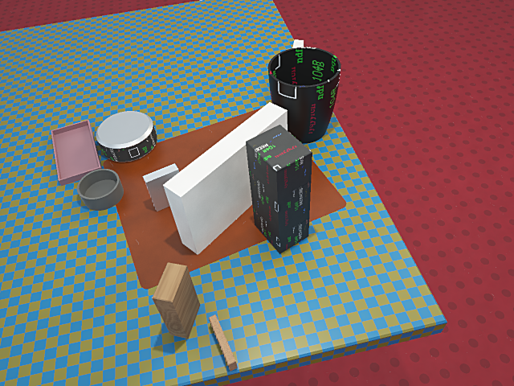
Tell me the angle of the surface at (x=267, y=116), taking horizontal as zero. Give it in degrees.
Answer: 0
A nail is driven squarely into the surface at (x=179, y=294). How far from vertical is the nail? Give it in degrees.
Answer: 89
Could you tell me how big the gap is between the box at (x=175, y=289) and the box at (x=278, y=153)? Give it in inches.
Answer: 4.3
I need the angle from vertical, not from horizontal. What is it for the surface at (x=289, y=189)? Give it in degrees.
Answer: 0
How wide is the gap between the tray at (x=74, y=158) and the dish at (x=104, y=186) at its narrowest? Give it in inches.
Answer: 0.7
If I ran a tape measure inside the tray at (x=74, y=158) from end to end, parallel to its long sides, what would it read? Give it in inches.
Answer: 4.7
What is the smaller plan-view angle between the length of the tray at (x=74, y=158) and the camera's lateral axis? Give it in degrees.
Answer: 67
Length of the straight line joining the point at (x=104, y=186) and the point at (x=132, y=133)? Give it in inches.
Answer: 3.5
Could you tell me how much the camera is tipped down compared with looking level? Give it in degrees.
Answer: 48
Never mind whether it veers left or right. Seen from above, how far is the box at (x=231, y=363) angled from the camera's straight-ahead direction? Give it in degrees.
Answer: 21
